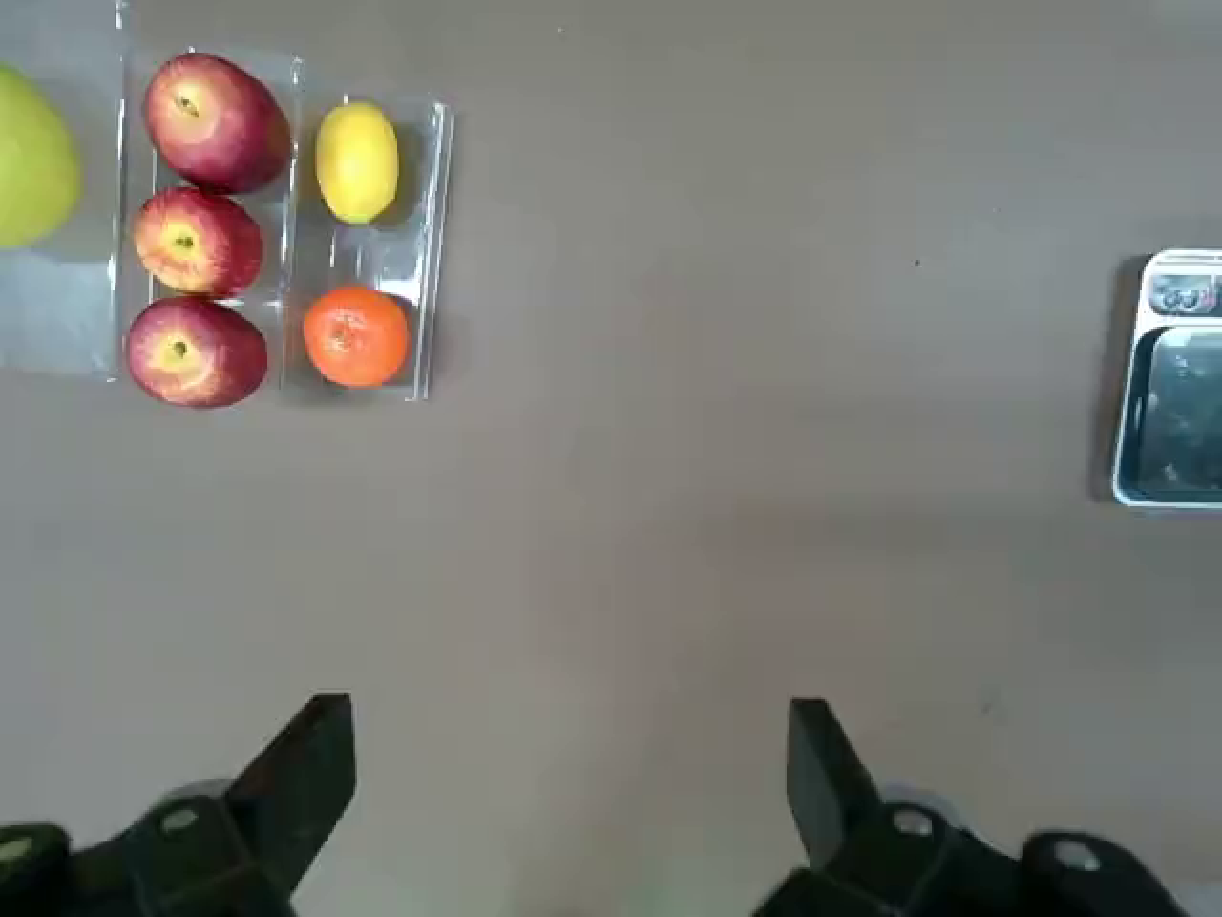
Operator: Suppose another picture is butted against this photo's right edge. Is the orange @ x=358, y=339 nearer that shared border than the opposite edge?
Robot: no
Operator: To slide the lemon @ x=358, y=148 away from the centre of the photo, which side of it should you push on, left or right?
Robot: right
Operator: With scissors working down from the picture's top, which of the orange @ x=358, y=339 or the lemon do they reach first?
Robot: the lemon
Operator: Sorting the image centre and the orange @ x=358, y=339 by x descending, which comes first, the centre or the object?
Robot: the centre
